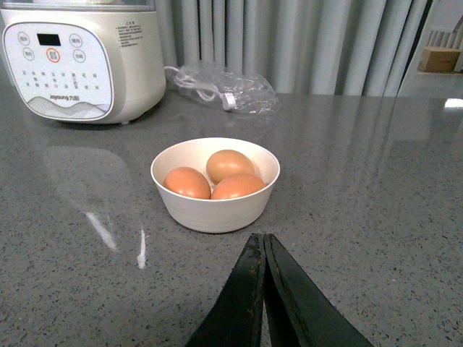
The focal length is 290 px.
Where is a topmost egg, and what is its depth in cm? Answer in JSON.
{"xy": [226, 163], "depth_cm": 28.8}
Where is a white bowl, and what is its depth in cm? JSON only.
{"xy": [206, 216], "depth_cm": 23.3}
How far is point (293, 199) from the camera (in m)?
0.30
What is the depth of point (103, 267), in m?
0.22
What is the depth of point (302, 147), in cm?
42.0
